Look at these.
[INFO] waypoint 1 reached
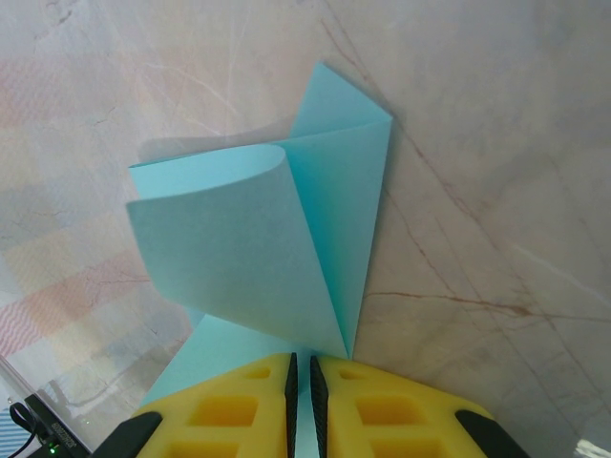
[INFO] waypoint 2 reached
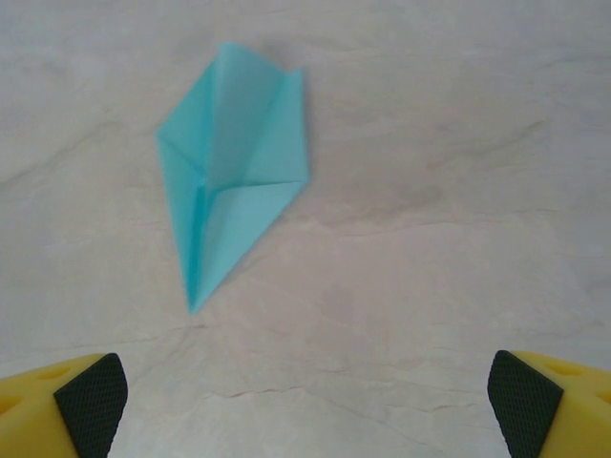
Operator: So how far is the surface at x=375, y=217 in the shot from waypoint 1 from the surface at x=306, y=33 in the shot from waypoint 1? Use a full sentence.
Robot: Measured in 3D, the distance from the surface at x=375, y=217 in the shot from waypoint 1 to the surface at x=306, y=33 in the shot from waypoint 1 is 3.2 cm.
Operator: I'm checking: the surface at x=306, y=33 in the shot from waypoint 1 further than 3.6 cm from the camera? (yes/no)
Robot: yes
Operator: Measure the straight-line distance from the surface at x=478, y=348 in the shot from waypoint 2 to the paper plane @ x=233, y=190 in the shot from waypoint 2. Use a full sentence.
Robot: The estimated distance from the paper plane @ x=233, y=190 in the shot from waypoint 2 to the surface at x=478, y=348 in the shot from waypoint 2 is 20.6 cm.
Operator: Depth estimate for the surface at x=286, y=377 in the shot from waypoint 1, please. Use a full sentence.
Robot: The camera is separated from the surface at x=286, y=377 in the shot from waypoint 1 by 7.7 cm.
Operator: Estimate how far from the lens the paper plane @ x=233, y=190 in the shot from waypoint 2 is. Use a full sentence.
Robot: The distance from the camera to the paper plane @ x=233, y=190 in the shot from waypoint 2 is 27.9 cm.
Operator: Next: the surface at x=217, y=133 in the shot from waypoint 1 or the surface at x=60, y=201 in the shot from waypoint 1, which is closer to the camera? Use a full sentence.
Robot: The nearer to the camera, of the surface at x=217, y=133 in the shot from waypoint 1 and the surface at x=60, y=201 in the shot from waypoint 1, is the surface at x=217, y=133 in the shot from waypoint 1.
